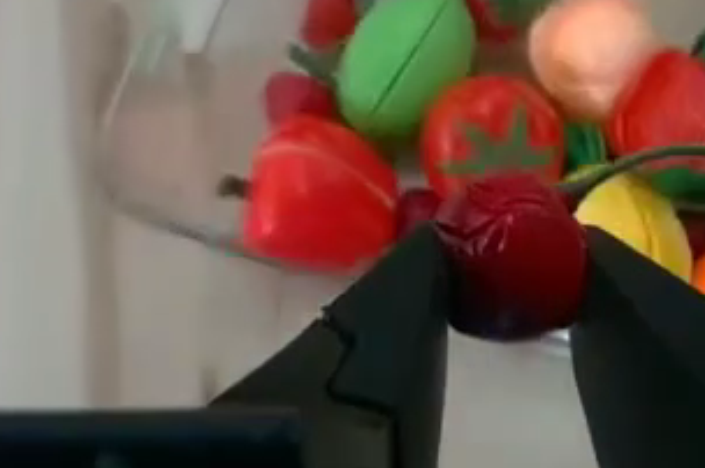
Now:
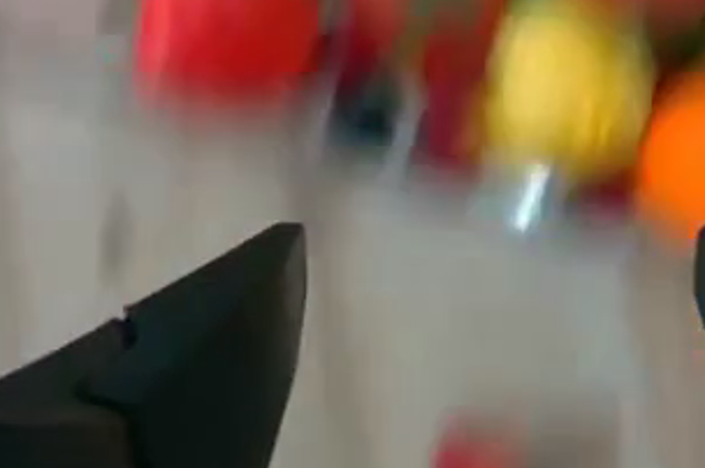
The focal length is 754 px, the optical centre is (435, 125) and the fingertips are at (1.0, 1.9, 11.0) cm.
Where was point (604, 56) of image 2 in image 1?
[648, 214]
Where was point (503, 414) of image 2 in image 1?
out of view
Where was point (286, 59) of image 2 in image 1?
[372, 224]
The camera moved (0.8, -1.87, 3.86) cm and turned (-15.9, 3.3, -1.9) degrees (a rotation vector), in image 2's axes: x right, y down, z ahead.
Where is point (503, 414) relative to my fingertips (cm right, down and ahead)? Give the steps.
Same point in image 1: out of view, so can't triangulate
Depth by eye ≈ 25.3 cm
Right of the camera = (x - centre x) × depth / focal length = (503 - 435) × 25.3 / 754 = 2.3 cm
Down from the camera = (y - centre y) × depth / focal length = (414 - 125) × 25.3 / 754 = 9.7 cm
Offset = (right, down, depth) - fingertips = (2.3, 9.7, 25.3) - (1.0, 1.9, 11.0) = (1.3, 7.8, 14.3) cm
Between the fingers? no
